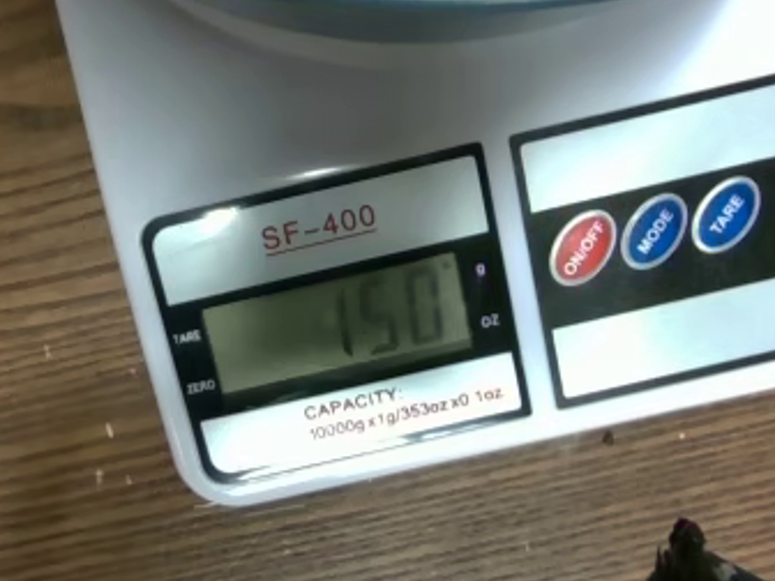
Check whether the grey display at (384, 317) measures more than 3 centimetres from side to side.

no

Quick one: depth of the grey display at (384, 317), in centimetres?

about 15.1 centimetres

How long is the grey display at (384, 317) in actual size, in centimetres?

about 5.1 centimetres

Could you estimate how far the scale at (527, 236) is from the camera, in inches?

about 5.8 inches

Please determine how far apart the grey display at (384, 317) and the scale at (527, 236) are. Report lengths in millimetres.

about 32 millimetres

